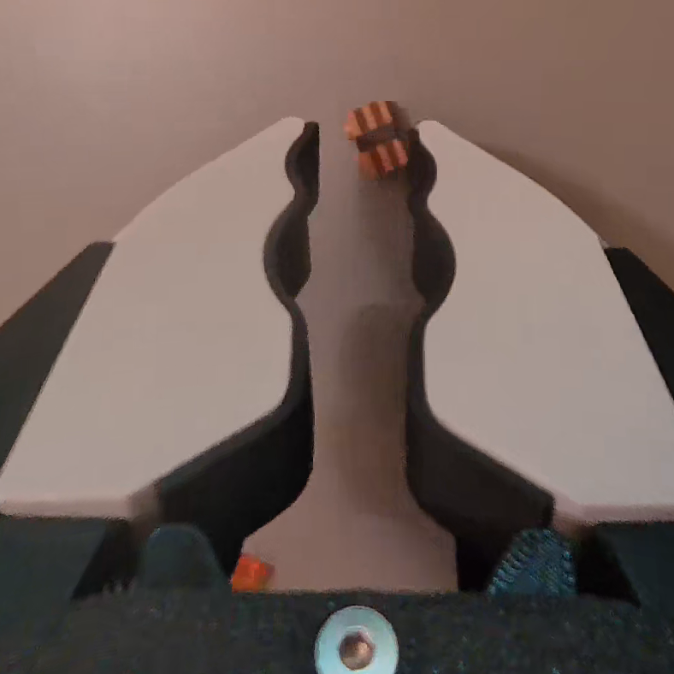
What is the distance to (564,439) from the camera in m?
0.072

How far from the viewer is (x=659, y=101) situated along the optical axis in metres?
0.144

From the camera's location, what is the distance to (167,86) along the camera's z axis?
0.535 ft

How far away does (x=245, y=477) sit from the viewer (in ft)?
0.244

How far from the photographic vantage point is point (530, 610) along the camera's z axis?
2.25 inches

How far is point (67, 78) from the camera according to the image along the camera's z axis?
167mm
